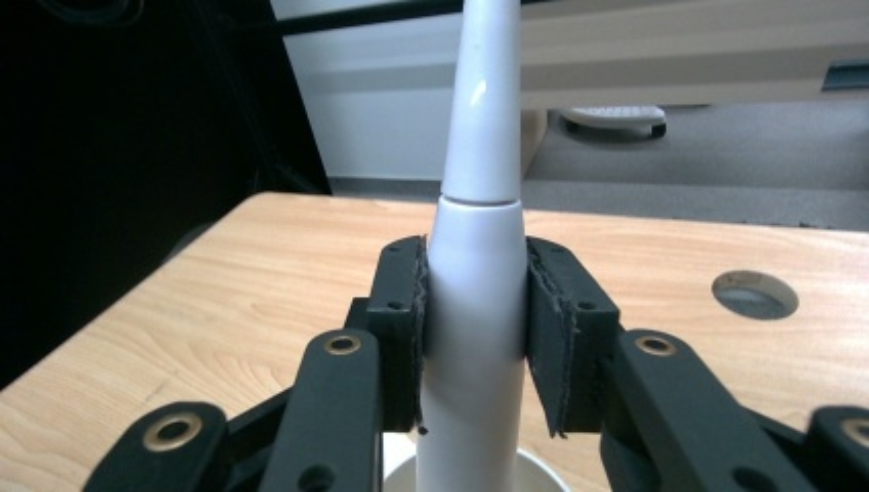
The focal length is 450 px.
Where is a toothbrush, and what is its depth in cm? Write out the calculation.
Position in the image: (474, 331)
Edges: (431, 243), (525, 249)
Apparent size = sqrt((525 - 431)^2 + (249 - 243)^2) = 94 px
Real size: about 1.9 cm
Distance = focal length * real size / apparent size = 450 * 1.9 / 94 = 9.1 cm
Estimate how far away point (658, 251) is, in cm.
36.0
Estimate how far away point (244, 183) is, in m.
1.425
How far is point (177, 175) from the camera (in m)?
1.216
